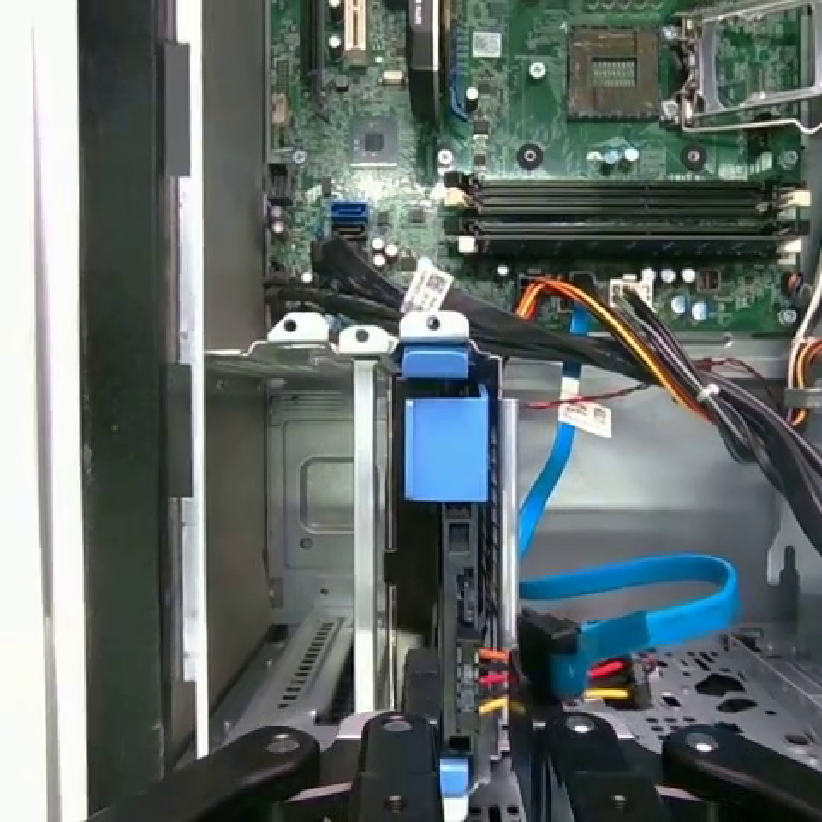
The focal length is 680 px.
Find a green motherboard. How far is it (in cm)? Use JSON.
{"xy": [552, 89], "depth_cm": 31.0}
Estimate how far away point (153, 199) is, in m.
0.15
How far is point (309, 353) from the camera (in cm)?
18.8
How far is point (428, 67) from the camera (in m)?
0.24
